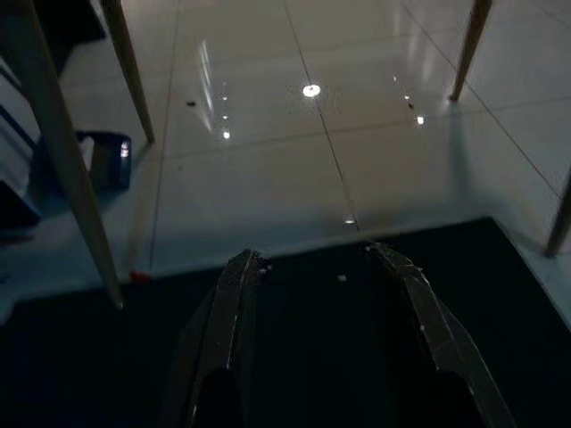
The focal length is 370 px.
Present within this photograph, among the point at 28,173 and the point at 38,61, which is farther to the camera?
the point at 28,173

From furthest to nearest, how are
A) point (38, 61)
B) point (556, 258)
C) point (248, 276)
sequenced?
point (556, 258)
point (38, 61)
point (248, 276)

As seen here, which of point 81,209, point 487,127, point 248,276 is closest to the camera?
point 248,276

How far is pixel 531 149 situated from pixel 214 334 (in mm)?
1333

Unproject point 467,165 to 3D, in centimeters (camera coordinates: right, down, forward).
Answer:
(54.1, -14.1, 110.6)

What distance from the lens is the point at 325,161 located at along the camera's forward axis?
1165 mm

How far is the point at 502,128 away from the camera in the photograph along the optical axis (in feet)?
3.920

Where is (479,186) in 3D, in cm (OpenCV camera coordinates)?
(55.2, -7.3, 105.4)

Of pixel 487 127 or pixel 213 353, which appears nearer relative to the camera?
pixel 213 353

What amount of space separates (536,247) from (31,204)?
1.397 meters

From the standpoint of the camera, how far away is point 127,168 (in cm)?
118.9

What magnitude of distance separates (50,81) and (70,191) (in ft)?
0.670

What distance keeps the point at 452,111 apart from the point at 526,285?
2.171 ft

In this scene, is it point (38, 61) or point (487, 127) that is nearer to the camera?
point (38, 61)

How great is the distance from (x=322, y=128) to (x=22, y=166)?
92.5cm

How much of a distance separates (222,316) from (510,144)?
1315mm

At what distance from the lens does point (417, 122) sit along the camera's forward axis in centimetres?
124.2

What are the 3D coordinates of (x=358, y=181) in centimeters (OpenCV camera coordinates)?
(21.1, -9.2, 110.3)

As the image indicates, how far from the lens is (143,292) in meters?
0.928

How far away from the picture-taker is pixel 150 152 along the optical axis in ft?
4.096

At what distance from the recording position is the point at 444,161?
112.5 cm

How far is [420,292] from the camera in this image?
0.268 ft

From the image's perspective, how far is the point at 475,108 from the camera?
1.264m
